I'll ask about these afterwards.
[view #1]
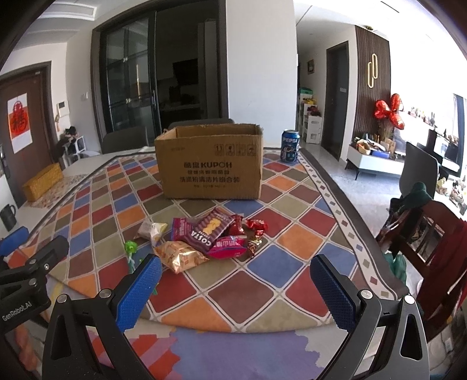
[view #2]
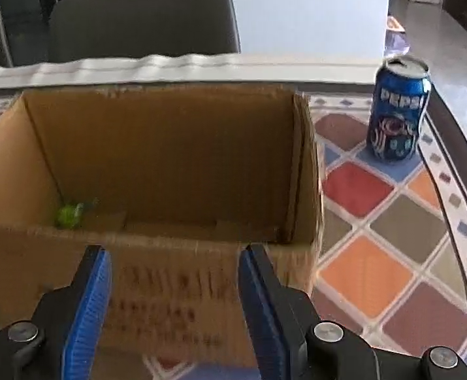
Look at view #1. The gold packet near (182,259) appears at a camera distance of 23.2 cm.
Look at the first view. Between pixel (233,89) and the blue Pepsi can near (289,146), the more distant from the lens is pixel (233,89).
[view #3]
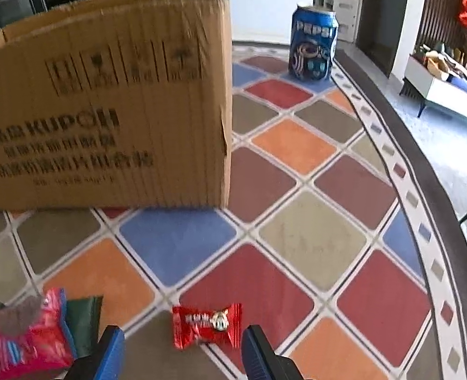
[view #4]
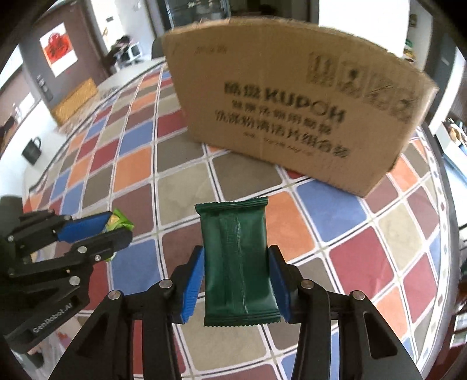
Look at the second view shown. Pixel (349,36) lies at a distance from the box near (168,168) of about 123.3 cm.
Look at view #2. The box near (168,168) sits 33.2 cm from the camera.
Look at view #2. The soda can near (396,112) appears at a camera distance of 38.9 cm.
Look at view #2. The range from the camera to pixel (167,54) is 68.1 cm.
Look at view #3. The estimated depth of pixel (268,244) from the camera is 20.2 cm.
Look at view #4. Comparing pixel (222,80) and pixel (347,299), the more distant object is pixel (222,80).
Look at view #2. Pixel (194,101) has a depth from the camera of 28.7 cm.
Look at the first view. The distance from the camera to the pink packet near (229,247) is 24.3 cm.
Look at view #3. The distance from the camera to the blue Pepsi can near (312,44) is 34.0 cm.
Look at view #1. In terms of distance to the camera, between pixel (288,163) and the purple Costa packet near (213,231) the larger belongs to pixel (288,163).
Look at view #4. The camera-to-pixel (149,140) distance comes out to 25.1 cm.
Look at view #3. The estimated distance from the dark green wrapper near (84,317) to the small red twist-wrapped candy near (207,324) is 7.8 cm.
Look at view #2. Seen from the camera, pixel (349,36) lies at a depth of 133.9 cm.
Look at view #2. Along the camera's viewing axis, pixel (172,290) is 20.2 cm out.
